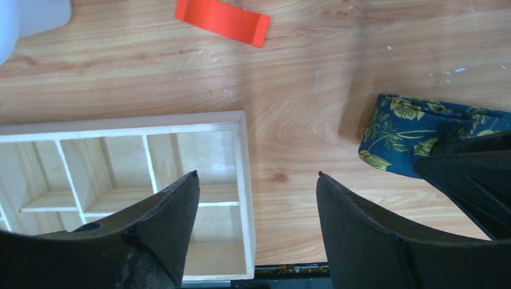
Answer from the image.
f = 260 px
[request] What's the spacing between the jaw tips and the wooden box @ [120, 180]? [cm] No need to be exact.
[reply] Approximately 20 cm.
